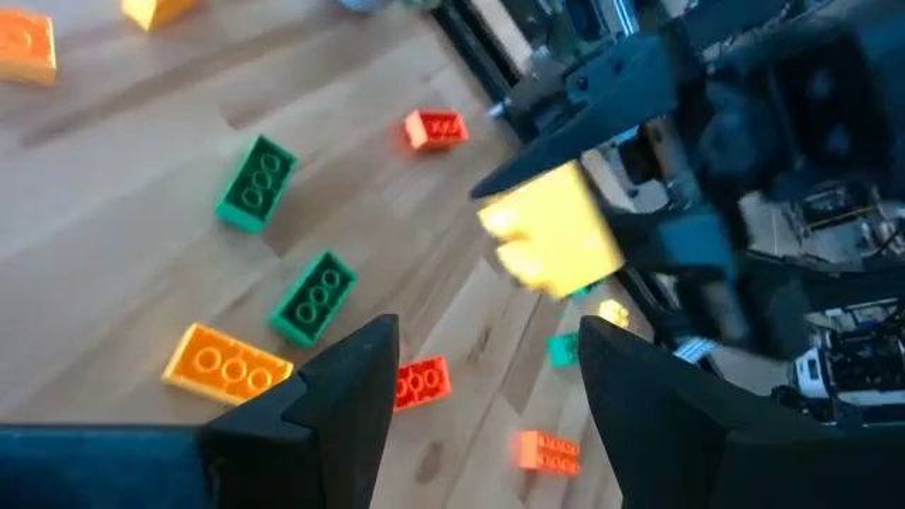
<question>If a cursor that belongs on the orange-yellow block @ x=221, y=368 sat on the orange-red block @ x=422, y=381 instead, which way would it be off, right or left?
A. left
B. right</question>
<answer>B</answer>
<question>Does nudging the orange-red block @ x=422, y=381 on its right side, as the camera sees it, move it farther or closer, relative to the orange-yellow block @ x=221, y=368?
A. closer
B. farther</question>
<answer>A</answer>
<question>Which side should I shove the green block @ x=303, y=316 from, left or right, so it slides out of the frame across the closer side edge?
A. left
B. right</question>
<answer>B</answer>
